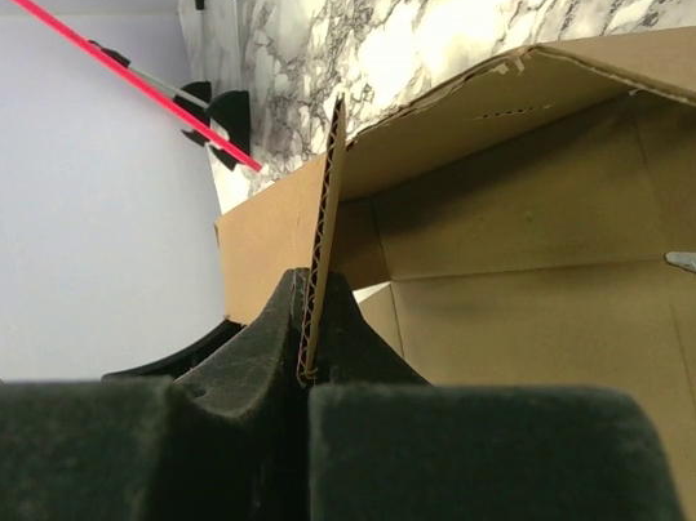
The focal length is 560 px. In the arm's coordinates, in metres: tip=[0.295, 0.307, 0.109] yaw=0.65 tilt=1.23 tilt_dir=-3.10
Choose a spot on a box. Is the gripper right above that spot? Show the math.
Box: pixel (561, 169)
Where the gripper would land: (577, 237)
Gap right in the picture ≈ -0.009 m
Gap up in the picture ≈ 0.021 m
Picture right, in the arm's axes = (cos(yaw), sin(yaw)) = (cos(0.65), sin(0.65)) = (0.796, 0.605)
Picture up, in the arm's axes = (-sin(yaw), cos(yaw)) = (-0.605, 0.796)
Move = gap right × picture right + gap up × picture up = -0.009 × (0.796, 0.605) + 0.021 × (-0.605, 0.796) = (-0.020, 0.011) m
Goal = tip + move = (0.295, 0.307) + (-0.020, 0.011) = (0.275, 0.318) m
Length of the move = √((-0.020)² + 0.011²) = 0.023 m
Lined up (within 0.02 m)? 0.023 ≥ 0.02, so no
